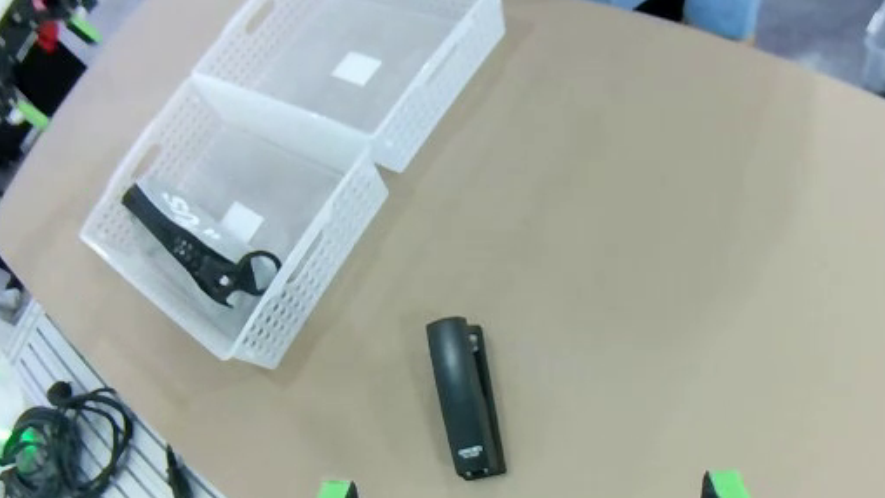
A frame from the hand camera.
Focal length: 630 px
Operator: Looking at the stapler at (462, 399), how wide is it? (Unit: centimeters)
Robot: approximately 3.9 centimeters
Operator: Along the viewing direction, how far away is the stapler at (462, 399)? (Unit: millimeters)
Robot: approximately 439 millimeters
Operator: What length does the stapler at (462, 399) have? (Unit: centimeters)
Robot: approximately 11.6 centimeters
